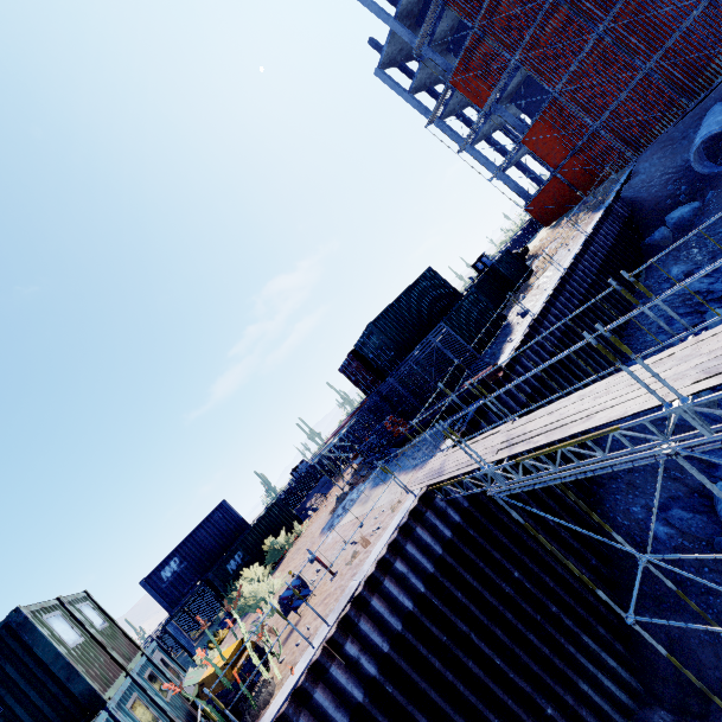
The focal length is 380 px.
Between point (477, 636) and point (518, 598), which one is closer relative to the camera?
point (477, 636)

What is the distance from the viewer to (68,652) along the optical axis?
26.0 feet

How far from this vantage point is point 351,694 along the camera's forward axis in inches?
312

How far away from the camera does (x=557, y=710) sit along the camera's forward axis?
915 cm

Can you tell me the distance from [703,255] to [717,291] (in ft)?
9.26

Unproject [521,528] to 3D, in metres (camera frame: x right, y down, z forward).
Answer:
(4.65, 4.86, 11.03)

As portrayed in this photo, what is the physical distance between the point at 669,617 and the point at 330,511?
574 inches

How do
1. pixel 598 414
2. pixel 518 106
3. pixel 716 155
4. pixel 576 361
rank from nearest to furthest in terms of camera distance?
pixel 598 414 → pixel 576 361 → pixel 716 155 → pixel 518 106

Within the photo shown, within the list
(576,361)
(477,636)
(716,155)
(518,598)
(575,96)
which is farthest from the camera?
(575,96)

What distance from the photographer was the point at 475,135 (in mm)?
35674

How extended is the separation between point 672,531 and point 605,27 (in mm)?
31112

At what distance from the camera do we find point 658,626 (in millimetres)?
10242

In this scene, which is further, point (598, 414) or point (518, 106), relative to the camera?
point (518, 106)

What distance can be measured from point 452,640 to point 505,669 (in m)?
1.48

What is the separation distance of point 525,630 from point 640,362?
8.40 metres

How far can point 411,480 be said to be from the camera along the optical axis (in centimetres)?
1222

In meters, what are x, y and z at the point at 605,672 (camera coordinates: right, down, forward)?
(6.41, 8.18, 9.99)

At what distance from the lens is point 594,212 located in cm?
2395

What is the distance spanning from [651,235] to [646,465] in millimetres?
15185

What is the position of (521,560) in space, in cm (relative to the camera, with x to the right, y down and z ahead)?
(441, 549, 1048)

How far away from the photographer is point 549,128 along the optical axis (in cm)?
3007

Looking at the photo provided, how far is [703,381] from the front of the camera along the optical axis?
4.70 m

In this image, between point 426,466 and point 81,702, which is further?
point 426,466
